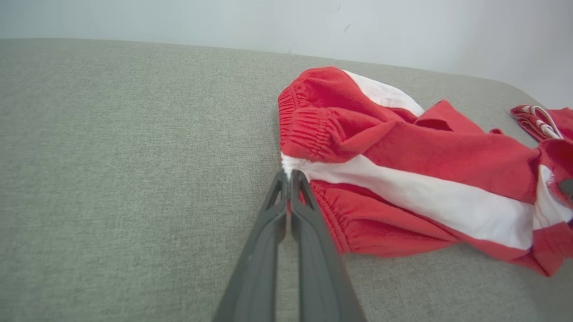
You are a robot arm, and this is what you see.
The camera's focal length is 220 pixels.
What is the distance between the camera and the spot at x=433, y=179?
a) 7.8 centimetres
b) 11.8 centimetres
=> b
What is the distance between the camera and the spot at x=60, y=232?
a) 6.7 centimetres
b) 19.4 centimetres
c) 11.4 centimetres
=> c
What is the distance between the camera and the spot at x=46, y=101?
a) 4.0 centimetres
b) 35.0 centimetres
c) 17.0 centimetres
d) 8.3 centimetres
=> c
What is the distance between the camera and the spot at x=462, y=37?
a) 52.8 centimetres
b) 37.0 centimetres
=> a
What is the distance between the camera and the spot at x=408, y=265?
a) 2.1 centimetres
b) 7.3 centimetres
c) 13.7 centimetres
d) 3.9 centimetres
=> c
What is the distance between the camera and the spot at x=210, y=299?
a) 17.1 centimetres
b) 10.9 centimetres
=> b
